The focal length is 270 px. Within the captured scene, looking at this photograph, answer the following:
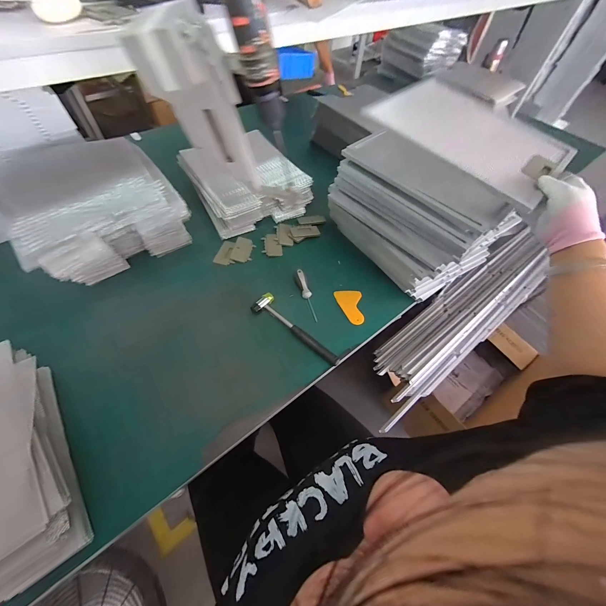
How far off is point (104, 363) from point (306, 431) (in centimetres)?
42.6

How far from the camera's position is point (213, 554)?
58.4 centimetres

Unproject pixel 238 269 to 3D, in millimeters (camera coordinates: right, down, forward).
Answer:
(-177, -92, 749)

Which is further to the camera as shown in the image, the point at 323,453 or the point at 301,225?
the point at 301,225

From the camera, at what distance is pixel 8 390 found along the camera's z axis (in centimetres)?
44.6

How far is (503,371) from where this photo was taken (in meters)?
1.103

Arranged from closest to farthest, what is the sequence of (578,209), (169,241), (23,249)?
1. (578,209)
2. (23,249)
3. (169,241)

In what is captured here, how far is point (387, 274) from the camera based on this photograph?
2.339ft

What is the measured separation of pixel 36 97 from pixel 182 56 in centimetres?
71.9

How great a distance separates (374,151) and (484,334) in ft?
2.157

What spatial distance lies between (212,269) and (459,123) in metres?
0.676

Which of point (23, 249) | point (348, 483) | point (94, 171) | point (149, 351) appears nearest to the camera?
point (348, 483)

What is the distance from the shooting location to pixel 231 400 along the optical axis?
701 mm

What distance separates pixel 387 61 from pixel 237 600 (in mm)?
2202

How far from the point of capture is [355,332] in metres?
0.708

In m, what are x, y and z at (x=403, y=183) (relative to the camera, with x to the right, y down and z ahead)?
(0.198, -0.235, 0.536)

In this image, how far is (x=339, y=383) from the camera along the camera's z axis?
1110 millimetres

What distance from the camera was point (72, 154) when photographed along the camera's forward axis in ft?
2.467

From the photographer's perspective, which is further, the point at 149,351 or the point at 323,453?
the point at 149,351

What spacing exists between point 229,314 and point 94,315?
0.968ft

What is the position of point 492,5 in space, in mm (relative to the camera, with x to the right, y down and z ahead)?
(841, -1319, 1206)

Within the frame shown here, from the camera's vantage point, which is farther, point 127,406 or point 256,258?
point 256,258

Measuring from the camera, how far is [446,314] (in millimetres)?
904
